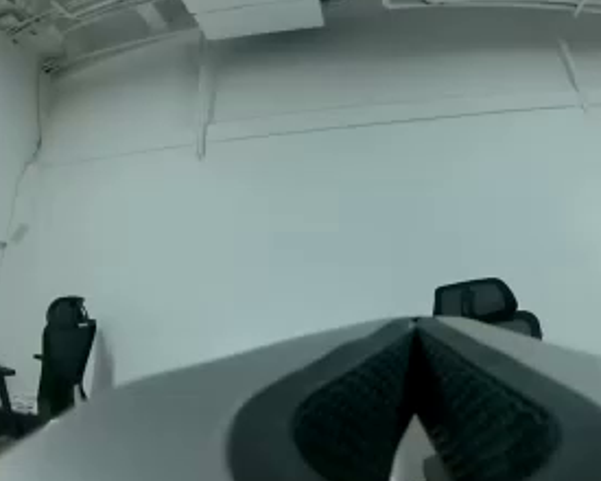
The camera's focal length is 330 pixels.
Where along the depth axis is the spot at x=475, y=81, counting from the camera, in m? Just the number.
1.57
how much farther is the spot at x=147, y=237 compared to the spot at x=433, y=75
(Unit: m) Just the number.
0.40
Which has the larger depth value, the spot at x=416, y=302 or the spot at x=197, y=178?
spot at x=197, y=178
